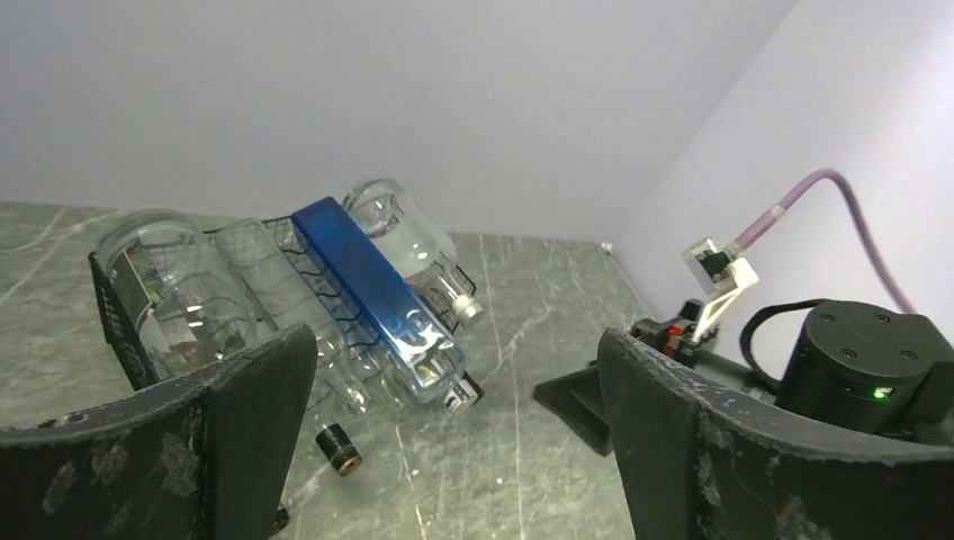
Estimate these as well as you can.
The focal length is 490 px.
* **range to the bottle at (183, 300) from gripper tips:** 36.8 cm
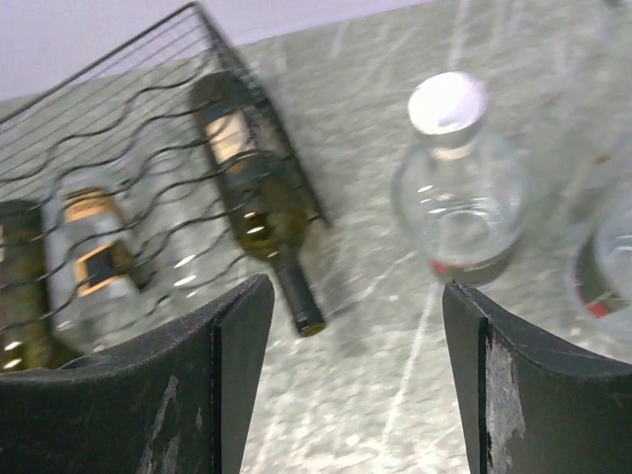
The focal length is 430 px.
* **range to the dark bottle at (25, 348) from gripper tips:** 42.9 cm
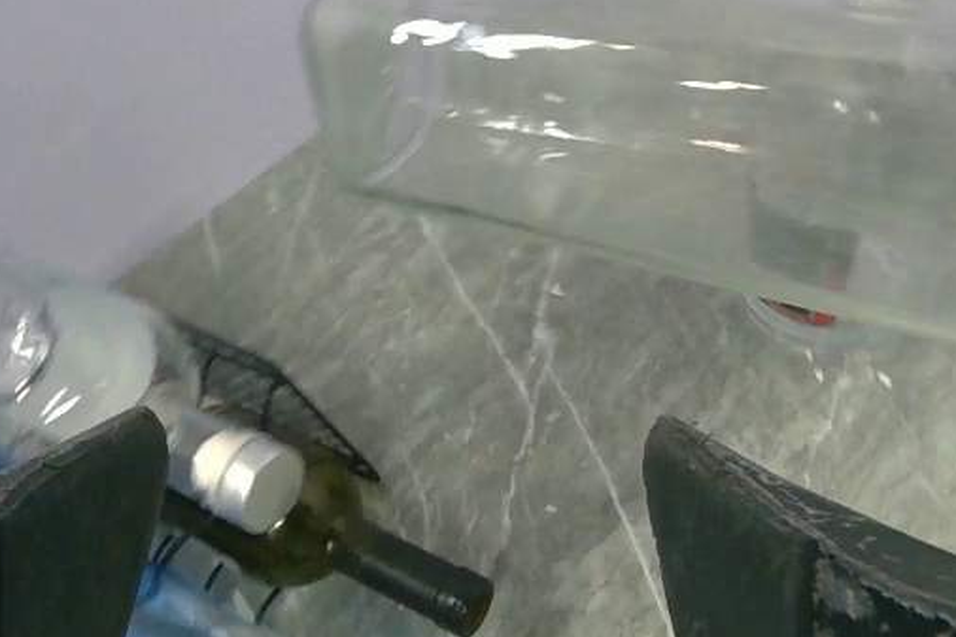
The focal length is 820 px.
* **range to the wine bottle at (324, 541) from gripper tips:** 26.6 cm
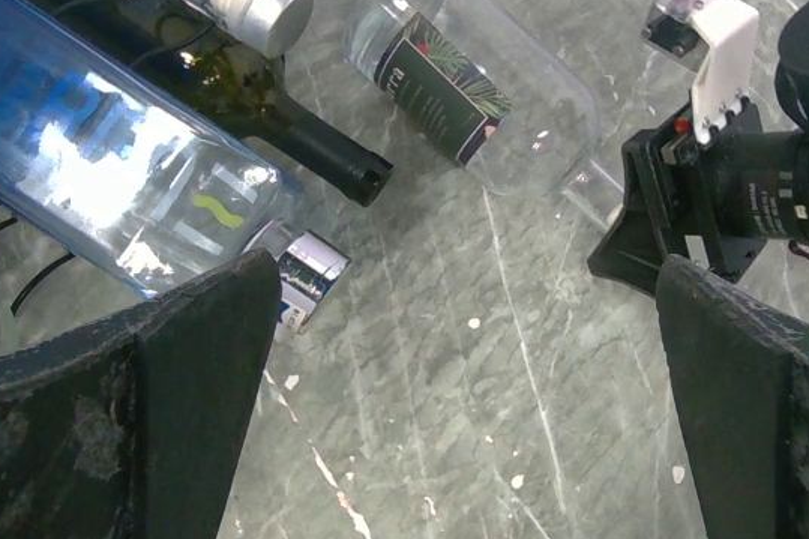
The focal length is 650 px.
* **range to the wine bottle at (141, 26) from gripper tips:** 27.8 cm
